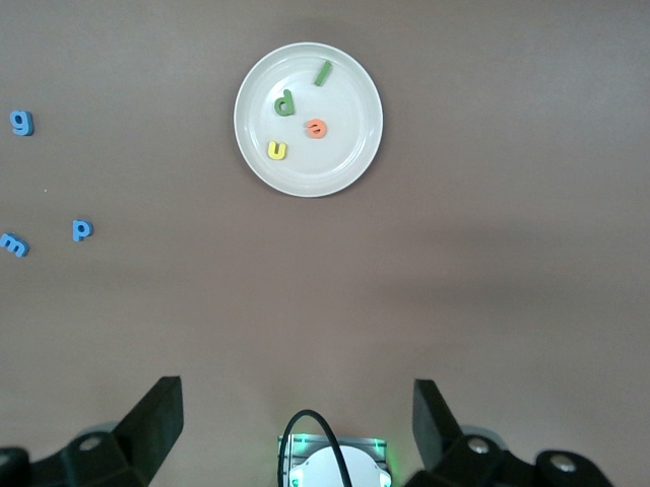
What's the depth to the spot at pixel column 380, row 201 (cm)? About 57.9cm.
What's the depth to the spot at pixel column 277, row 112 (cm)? About 53.6cm.
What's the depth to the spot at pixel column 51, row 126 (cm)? About 55.4cm.
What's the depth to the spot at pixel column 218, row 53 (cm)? About 52.3cm.
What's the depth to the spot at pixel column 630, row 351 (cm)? About 64.8cm.
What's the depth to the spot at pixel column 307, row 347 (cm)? About 65.4cm.
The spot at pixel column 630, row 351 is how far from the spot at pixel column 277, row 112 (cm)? About 68.4cm.
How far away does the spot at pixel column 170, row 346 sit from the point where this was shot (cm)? About 65.8cm.
